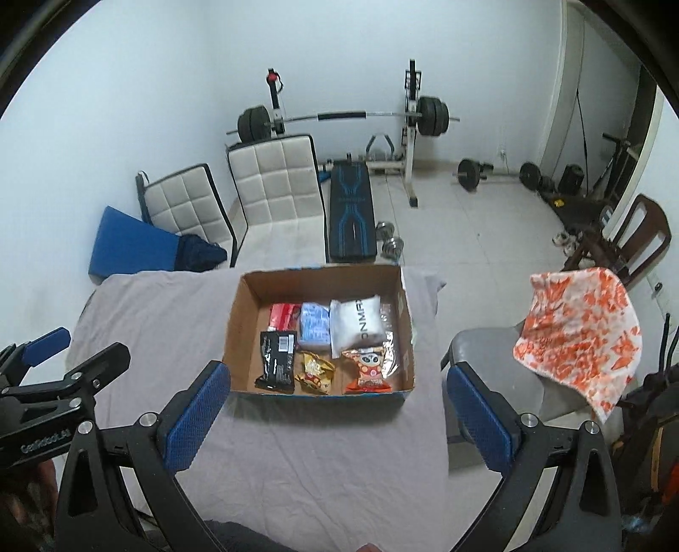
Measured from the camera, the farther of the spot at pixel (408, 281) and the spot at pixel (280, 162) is the spot at pixel (280, 162).
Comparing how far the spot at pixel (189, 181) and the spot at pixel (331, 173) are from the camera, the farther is the spot at pixel (331, 173).
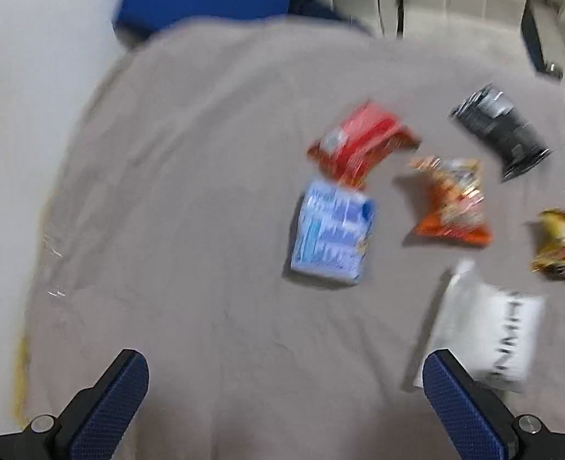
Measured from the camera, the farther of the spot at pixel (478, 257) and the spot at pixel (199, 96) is the spot at pixel (199, 96).
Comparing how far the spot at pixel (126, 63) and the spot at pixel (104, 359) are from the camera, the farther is the spot at pixel (126, 63).
